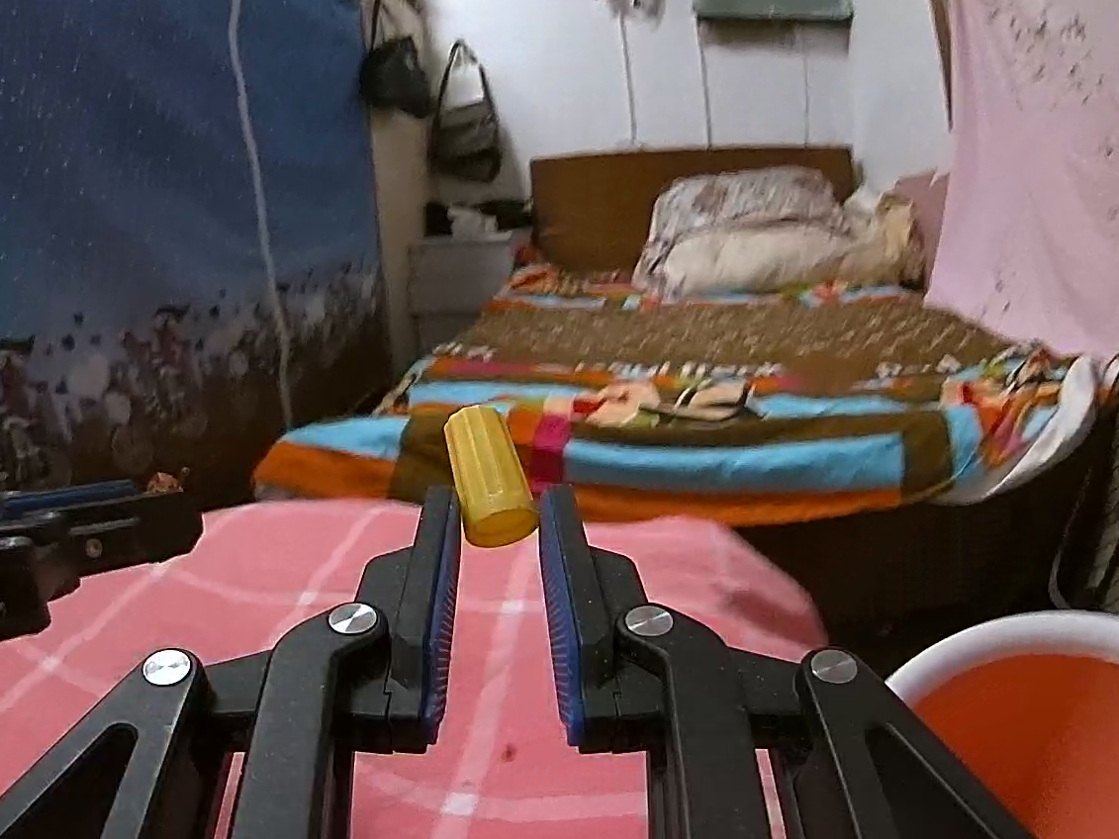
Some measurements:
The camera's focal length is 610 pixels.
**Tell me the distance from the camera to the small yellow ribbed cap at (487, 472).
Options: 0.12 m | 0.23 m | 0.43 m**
0.12 m

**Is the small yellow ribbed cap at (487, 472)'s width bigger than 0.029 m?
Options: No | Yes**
No

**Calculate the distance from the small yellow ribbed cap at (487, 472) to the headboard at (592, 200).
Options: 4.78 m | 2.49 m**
2.49 m

